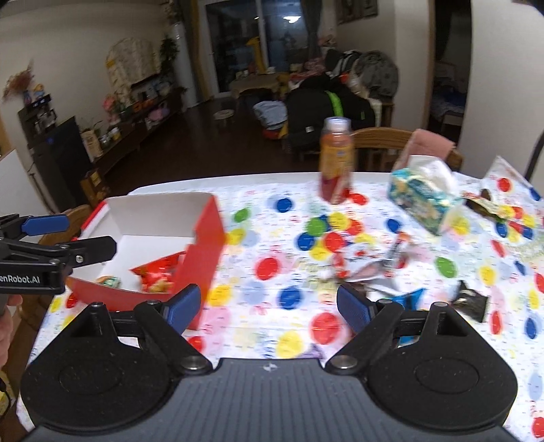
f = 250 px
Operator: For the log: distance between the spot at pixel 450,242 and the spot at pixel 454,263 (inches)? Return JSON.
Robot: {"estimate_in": 2.3}
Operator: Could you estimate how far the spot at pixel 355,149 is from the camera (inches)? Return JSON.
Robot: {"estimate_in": 34.1}
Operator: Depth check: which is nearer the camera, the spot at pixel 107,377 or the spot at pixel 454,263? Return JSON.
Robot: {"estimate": "spot at pixel 107,377"}
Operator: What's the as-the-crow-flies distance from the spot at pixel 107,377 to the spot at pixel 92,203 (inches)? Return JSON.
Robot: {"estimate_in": 103.5}
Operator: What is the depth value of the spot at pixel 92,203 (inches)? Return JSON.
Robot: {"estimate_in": 80.7}
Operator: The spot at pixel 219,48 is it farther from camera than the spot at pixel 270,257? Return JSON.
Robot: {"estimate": true}
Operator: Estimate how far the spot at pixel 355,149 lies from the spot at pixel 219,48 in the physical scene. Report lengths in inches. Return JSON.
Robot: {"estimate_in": 180.0}
